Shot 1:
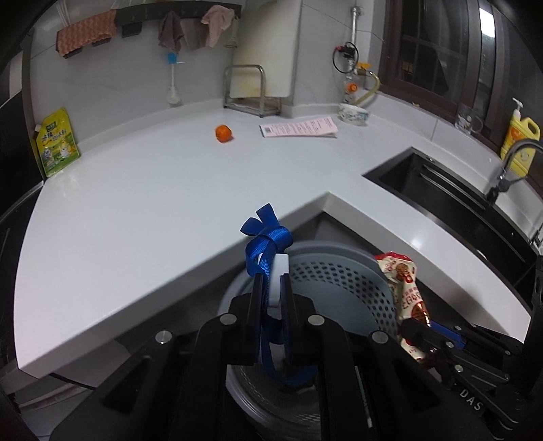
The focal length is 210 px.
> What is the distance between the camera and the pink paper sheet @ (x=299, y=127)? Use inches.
The pink paper sheet @ (x=299, y=127) sits about 18.0 inches away.
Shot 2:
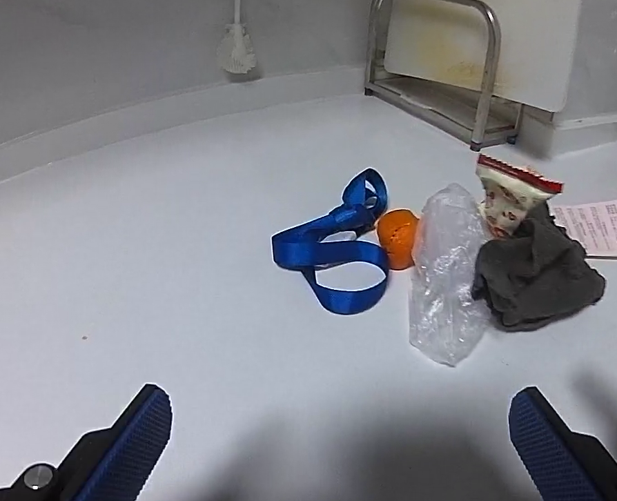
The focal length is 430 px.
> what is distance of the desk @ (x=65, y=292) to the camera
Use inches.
Roughly 10.3 inches from the viewpoint.
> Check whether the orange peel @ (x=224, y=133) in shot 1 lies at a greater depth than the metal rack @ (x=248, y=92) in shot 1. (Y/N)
N.
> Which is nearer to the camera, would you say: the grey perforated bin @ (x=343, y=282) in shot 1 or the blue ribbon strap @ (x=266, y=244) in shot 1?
The closer one is the blue ribbon strap.
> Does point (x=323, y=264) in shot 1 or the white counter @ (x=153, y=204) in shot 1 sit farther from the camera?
Point (x=323, y=264) in shot 1 is more distant.
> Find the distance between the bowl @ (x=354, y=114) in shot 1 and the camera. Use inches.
Close to 22.6 inches.
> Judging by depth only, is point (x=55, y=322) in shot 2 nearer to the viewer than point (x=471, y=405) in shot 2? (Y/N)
N.
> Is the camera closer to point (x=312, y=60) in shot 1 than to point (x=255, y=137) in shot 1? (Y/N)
N.
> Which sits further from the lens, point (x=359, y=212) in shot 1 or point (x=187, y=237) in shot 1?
Farther: point (x=359, y=212) in shot 1
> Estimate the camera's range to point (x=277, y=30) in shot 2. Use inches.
I'd estimate 19.2 inches.
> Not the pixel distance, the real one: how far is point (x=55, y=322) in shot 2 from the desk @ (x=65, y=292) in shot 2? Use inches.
About 1.2 inches.
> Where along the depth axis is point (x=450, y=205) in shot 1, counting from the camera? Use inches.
Depth: 19.0 inches.
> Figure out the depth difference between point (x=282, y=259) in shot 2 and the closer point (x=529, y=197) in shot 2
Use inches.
About 3.0 inches.
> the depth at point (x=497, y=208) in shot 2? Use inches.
Somewhere near 8.8 inches.
